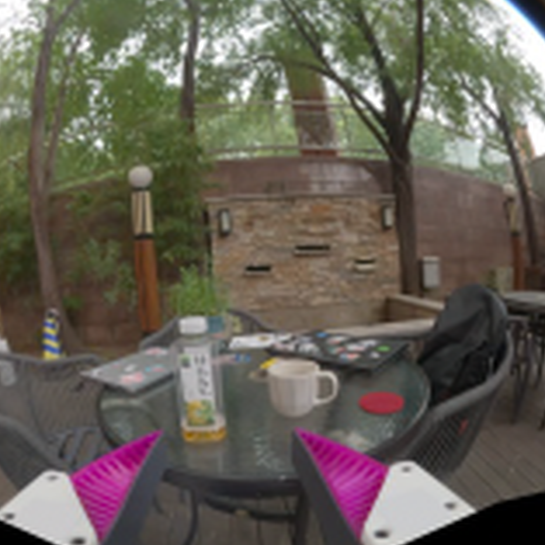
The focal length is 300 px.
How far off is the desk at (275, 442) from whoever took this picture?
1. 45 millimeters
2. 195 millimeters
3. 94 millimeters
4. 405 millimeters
4

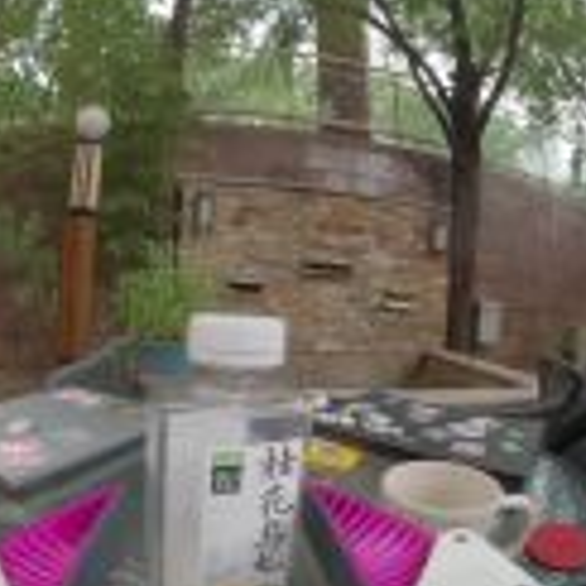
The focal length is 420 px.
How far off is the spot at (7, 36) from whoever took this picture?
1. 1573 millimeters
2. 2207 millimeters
2

